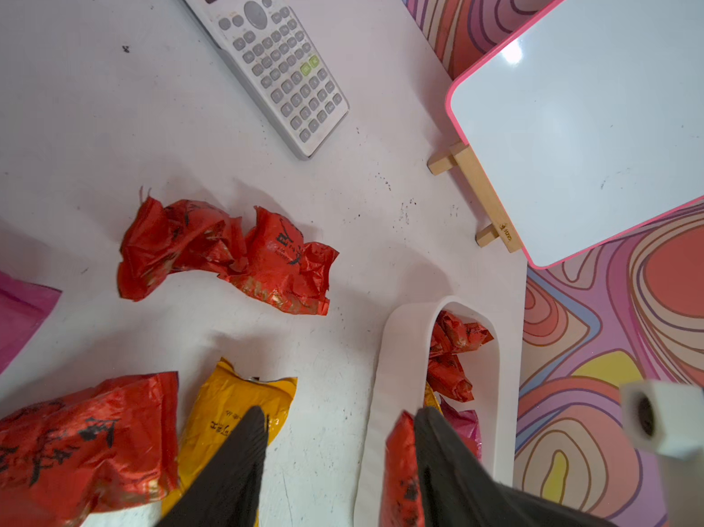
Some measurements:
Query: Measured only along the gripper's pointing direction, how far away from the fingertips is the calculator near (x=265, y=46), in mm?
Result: 211
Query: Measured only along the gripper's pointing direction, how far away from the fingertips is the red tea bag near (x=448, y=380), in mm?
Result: 173
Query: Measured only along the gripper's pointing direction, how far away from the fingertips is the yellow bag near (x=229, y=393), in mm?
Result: 65
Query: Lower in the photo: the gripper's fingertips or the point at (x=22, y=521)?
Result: the point at (x=22, y=521)
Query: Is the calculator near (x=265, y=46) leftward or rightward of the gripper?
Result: left
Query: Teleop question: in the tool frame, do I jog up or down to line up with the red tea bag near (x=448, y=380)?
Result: down
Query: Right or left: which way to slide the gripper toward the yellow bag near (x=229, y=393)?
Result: left
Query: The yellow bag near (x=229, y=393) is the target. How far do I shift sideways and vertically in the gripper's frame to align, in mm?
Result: 67 to the left and 65 down
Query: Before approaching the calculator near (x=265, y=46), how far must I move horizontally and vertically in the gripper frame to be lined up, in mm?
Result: 57 to the left and 117 up
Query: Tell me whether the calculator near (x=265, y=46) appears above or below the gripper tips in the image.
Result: above
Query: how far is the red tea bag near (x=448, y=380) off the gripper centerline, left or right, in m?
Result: 0.119 to the right
